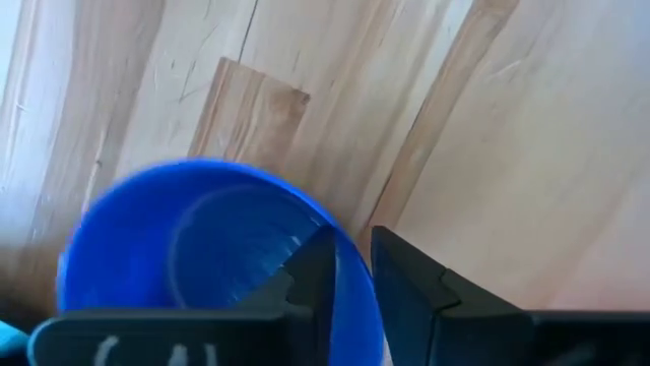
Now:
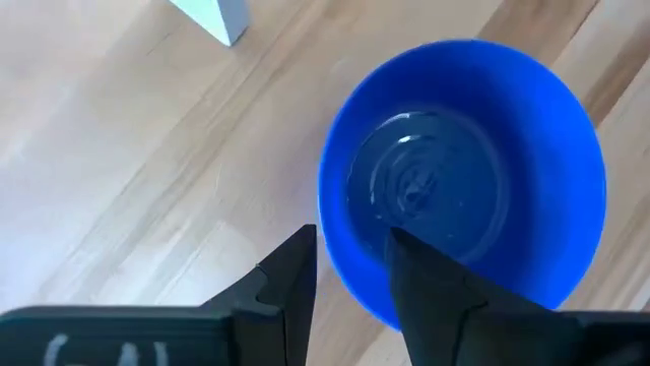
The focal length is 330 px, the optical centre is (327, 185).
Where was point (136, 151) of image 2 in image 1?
out of view
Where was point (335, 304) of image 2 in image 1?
[94, 24]
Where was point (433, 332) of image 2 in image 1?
on the gripper
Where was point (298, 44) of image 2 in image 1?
out of view
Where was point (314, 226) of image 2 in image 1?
on the gripper
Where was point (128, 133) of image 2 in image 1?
out of view
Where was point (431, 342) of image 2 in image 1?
on the gripper
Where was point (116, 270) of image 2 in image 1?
out of view
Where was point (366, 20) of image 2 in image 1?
out of view
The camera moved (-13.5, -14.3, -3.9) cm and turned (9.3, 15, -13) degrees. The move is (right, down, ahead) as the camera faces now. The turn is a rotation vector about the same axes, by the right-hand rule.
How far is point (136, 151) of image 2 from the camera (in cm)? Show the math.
In image 1: out of view, so can't triangulate
Depth ≈ 16.2 cm
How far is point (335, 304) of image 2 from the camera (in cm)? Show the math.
In image 1: (94, 24)
Lens distortion: small
With the camera's turn undone = (94, 24) rotated by (-9.3, -15, 13) degrees = (11, -7)
Disparity in x = 11 − 335 = -324 px
Pixels from centre = 11 − 327 = -316 px
Depth = (focal length × move right − pixels from centre × move ahead) ÷ disparity = (330 × (-13.5) − (-316) × (-3.9)) ÷ (-324) = (-4455 − 1232.4) ÷ (-324) = -5687.4 ÷ (-324) = 17.6 cm
